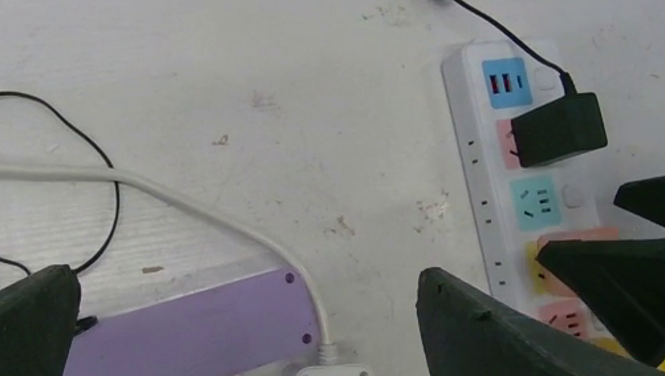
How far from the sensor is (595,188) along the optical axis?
45.9cm

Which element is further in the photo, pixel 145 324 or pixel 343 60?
pixel 343 60

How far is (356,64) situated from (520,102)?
115mm

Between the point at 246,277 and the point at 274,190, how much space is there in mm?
59

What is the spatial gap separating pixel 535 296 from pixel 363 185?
133mm

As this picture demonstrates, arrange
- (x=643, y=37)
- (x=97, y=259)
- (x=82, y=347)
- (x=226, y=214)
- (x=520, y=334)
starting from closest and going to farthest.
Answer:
(x=520, y=334) → (x=82, y=347) → (x=97, y=259) → (x=226, y=214) → (x=643, y=37)

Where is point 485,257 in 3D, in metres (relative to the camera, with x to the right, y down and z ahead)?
(0.105, 0.049, 0.414)

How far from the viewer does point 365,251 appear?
1.265ft

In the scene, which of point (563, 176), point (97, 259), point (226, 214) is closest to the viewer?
point (97, 259)

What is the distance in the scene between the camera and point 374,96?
410mm

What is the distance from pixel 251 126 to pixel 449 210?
0.150 m

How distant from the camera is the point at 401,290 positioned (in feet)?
1.276

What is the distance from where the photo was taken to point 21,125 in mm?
325

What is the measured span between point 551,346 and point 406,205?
1.014 feet

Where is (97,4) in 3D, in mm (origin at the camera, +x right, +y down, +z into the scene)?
(-149, -117, 354)

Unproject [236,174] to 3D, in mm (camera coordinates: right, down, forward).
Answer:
(-62, -8, 365)

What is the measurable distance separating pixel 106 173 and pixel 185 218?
0.178ft

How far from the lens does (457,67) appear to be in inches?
16.31

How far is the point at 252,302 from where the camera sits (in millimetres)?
321

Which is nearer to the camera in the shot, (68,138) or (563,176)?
(68,138)

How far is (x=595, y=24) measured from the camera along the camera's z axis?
490mm

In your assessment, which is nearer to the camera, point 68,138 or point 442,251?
point 68,138

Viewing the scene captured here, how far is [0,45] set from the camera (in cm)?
32.9
